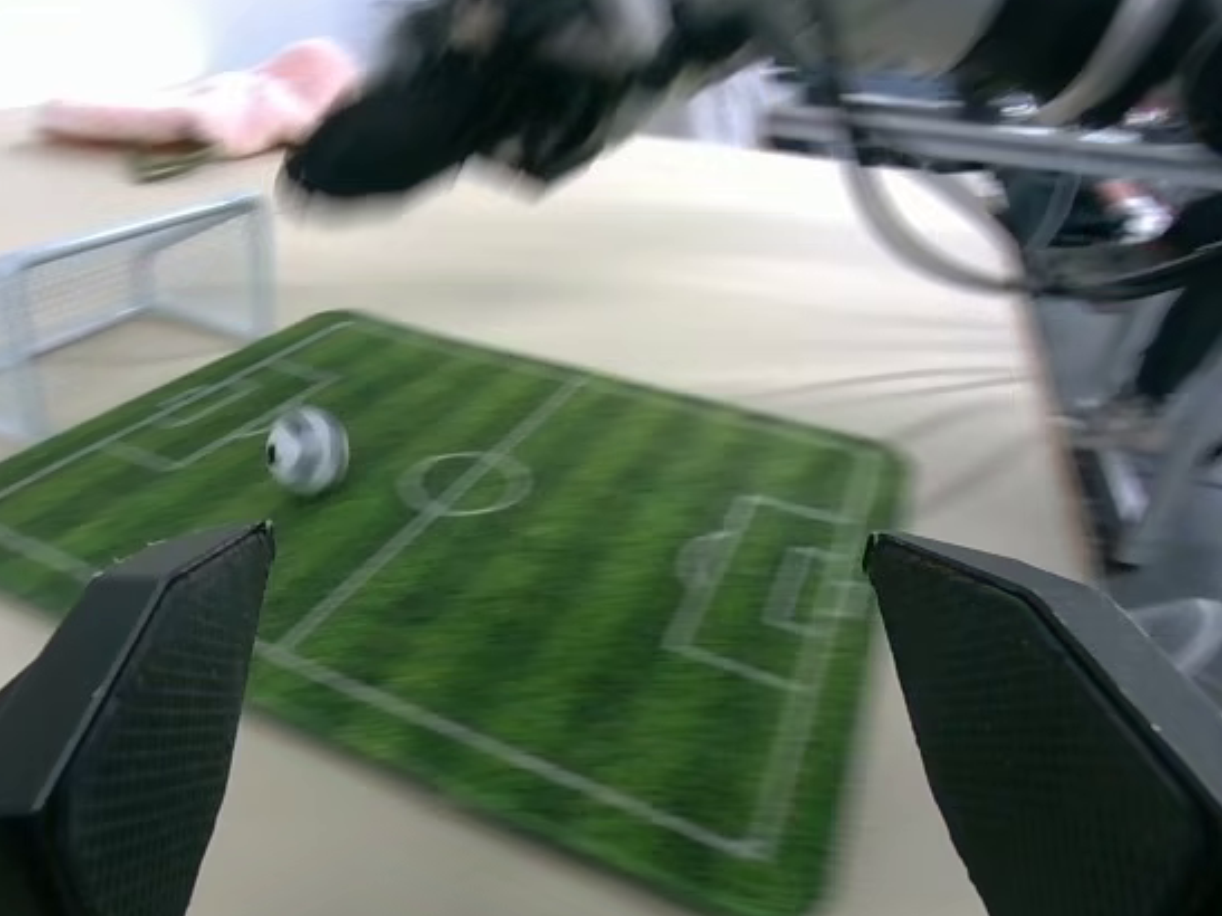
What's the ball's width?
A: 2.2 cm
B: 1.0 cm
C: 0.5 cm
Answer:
A
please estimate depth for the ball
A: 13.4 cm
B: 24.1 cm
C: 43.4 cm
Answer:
B
